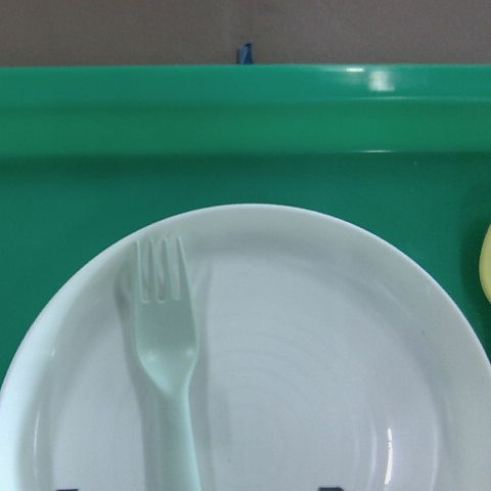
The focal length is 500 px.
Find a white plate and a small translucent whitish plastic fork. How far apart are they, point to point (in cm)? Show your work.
White plate: at (344, 372), depth: about 18.0 cm
Small translucent whitish plastic fork: at (167, 338), depth: about 17.2 cm
Gap in the image plane: about 6.5 cm
Depth gap = 18.0 - 17.2 = 0.8 cm
Total distance = sqrt(gap in the image plane^2 + depth gap^2) = sqrt(6.5^2 + 0.8^2) = 6.5 cm
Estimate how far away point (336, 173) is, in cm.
19.2
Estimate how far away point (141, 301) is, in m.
0.171
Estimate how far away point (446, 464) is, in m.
0.176
